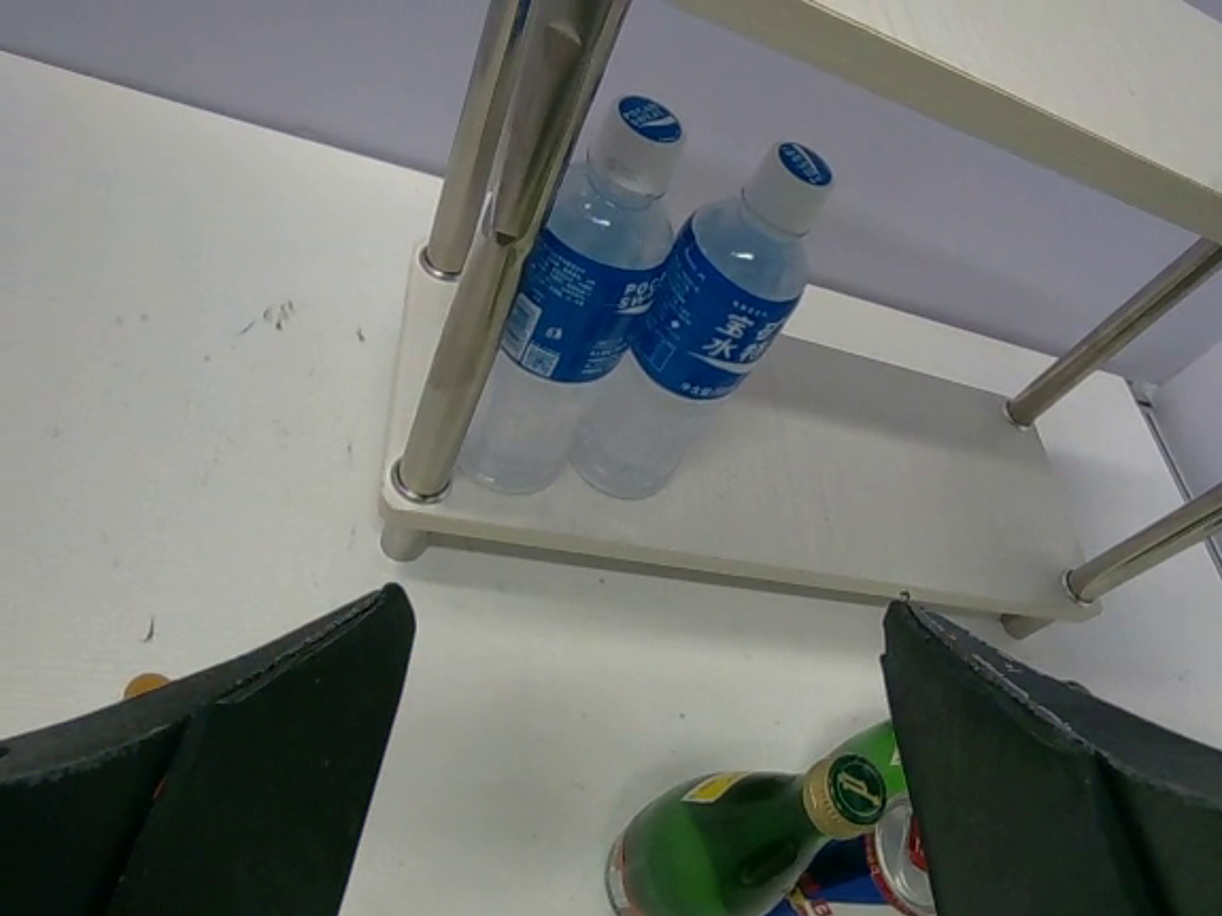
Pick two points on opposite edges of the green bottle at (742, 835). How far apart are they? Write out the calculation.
Actual span ≈ 5.5 cm
Opposite edges: (705, 779), (782, 894)
Apparent span = √((782 − 705)² + (894 − 779)²) = 138 px
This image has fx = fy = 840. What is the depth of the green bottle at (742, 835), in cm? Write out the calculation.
Depth = focal length × actual span / apparent span = 840 × 5.5 / 138 = 33.5 cm
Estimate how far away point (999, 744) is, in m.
0.093
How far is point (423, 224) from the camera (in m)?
0.605
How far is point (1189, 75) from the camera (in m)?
0.349
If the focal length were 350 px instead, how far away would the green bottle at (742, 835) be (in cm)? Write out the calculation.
Depth = focal length × actual span / apparent span = 350 × 5.5 / 138 = 13.9 cm
